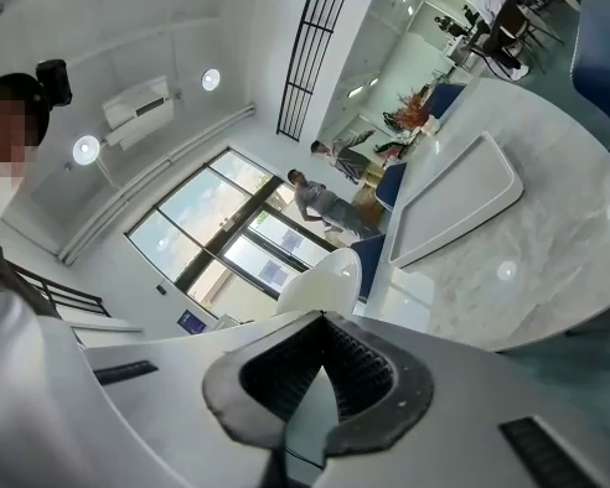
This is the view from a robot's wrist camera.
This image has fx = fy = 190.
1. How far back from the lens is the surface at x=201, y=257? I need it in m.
3.583 m
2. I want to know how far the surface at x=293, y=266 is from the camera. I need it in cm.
395.2 cm
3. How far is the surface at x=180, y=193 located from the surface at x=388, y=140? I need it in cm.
614.0 cm
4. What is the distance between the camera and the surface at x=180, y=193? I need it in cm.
390.0 cm
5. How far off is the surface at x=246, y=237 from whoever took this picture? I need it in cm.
394.8 cm
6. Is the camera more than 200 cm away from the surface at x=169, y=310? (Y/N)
Y
